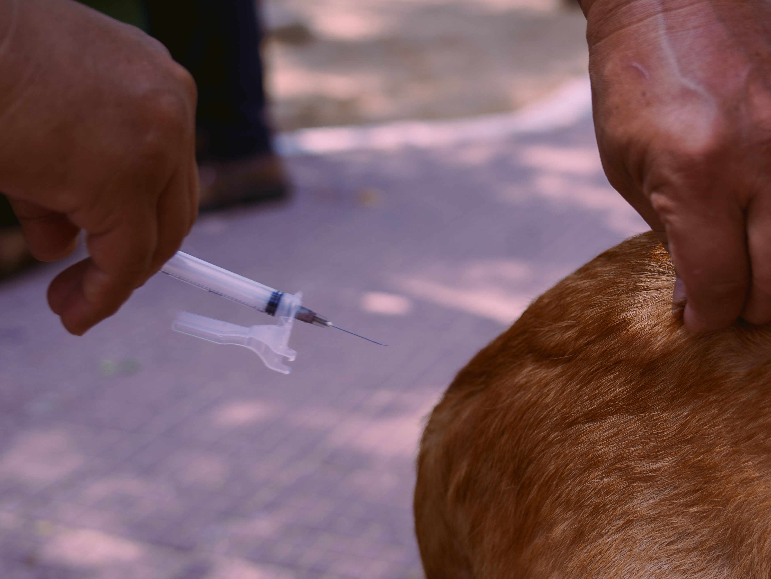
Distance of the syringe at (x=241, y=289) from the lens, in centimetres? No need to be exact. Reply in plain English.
The syringe at (x=241, y=289) sits 45 cm from the camera.

